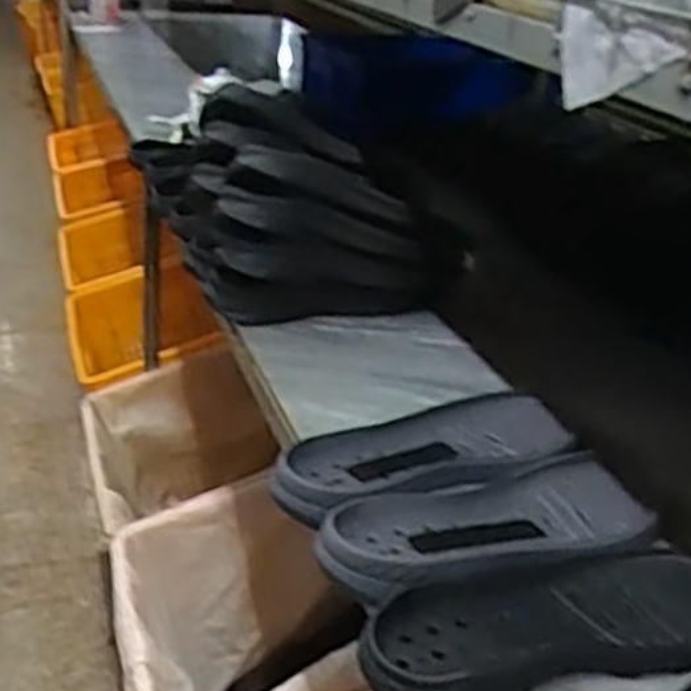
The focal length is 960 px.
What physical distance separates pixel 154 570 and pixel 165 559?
0.089ft

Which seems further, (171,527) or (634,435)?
(171,527)

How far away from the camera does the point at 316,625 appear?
1.562 meters

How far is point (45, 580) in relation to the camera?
2.184m

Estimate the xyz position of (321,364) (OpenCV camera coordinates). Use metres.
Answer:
(-0.026, 0.020, 1.037)

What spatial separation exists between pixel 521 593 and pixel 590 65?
0.354 metres

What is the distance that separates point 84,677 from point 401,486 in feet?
4.390

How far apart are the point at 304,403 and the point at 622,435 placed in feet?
1.006

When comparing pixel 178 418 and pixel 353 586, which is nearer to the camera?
pixel 353 586

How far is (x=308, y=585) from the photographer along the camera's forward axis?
1.553 metres

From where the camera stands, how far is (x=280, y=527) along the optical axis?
4.992ft

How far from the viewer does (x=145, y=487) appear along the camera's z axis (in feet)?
6.213

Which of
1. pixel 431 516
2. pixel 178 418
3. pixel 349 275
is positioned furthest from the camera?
pixel 178 418

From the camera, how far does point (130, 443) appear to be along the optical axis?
187.7 centimetres

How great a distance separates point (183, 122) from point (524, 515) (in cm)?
135.4

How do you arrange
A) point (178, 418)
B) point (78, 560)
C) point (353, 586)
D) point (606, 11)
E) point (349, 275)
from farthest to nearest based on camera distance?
1. point (78, 560)
2. point (178, 418)
3. point (349, 275)
4. point (353, 586)
5. point (606, 11)

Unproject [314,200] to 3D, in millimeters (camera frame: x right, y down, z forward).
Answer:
(-34, -160, 1059)

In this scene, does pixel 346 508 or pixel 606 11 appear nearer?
pixel 606 11

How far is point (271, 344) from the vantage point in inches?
42.16

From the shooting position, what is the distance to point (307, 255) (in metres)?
1.072

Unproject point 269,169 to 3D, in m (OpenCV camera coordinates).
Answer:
(-0.084, -0.196, 1.063)

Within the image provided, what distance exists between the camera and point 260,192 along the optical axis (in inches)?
41.80

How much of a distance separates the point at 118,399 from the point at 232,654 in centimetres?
59.9
